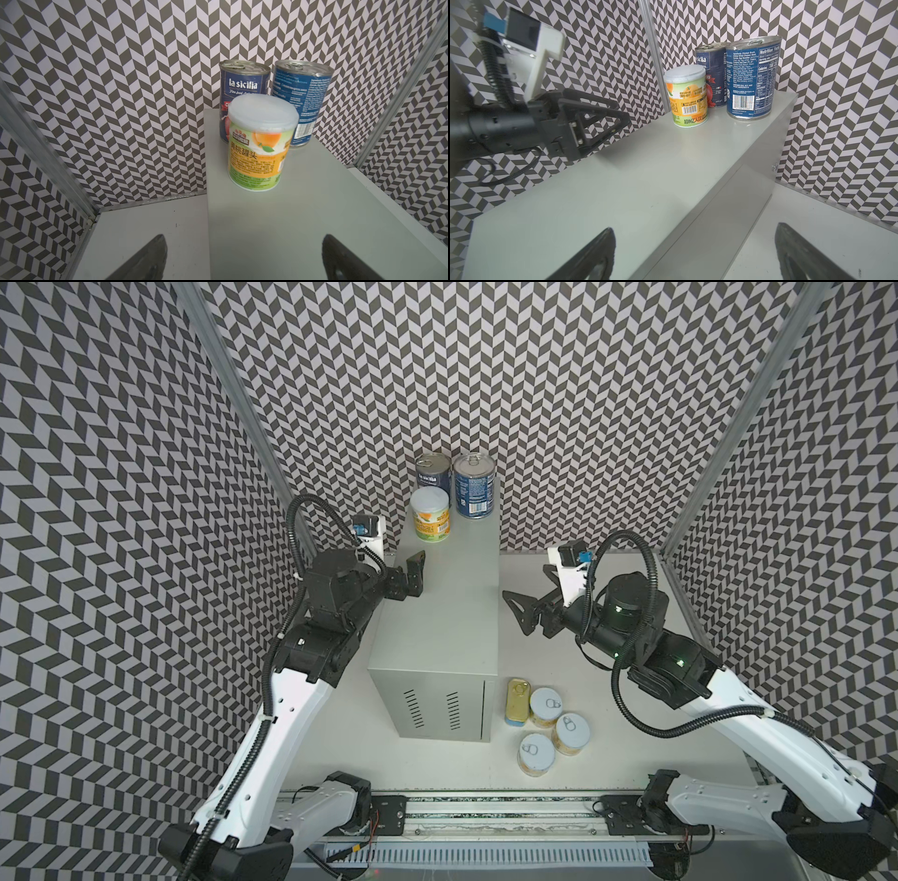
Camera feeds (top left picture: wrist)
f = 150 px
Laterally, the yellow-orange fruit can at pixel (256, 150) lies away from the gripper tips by 17 mm right.
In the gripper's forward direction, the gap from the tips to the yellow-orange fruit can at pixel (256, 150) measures 82 mm.
